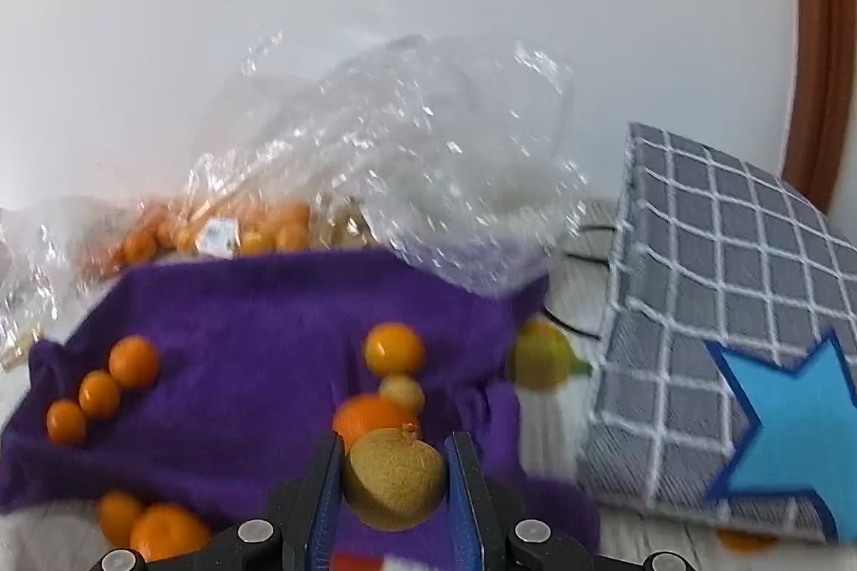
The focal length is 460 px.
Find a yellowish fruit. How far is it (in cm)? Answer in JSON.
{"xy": [394, 478], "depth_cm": 10.4}
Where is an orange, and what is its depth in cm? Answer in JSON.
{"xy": [165, 531], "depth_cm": 17.3}
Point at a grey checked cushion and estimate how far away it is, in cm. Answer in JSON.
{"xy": [718, 251], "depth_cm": 26.1}
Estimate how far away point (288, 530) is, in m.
0.079
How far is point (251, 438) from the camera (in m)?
0.249
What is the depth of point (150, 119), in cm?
45.4
